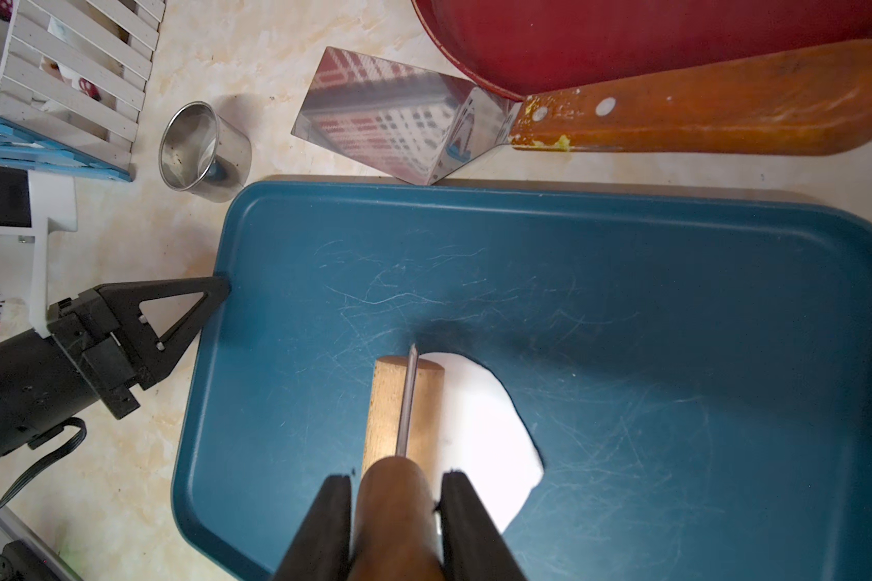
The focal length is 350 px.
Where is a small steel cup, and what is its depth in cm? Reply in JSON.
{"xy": [205, 151], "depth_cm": 28.3}
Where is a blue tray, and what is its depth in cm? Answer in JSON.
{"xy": [672, 329], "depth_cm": 16.1}
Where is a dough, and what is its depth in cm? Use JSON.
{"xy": [487, 445], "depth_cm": 18.5}
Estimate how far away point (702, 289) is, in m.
0.158
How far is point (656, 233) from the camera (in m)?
0.167
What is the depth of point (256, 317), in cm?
26.1
